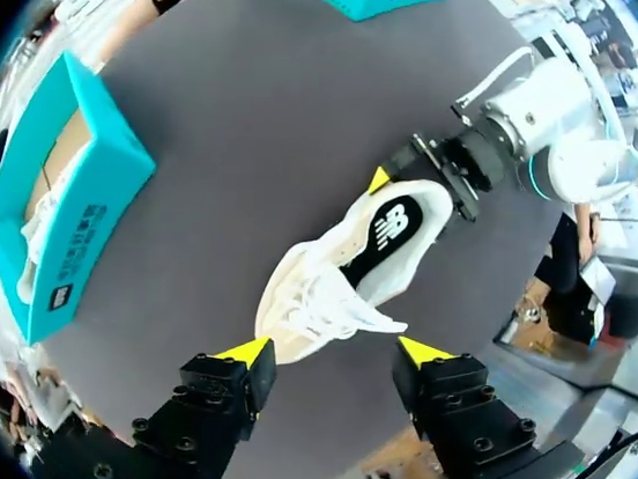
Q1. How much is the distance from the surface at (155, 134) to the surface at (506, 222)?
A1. 24.7 in or so.

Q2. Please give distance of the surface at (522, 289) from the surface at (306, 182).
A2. roughly 19.6 in

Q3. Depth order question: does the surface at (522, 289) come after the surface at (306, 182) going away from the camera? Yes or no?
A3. Yes.

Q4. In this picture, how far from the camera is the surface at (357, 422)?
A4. About 13.8 in.

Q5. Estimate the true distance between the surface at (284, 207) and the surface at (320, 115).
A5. The distance is about 5.6 in.

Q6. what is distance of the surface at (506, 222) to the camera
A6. Its depth is about 14.6 in.

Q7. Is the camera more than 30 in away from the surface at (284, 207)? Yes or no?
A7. No.

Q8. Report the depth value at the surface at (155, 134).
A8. 11.1 in from the camera.

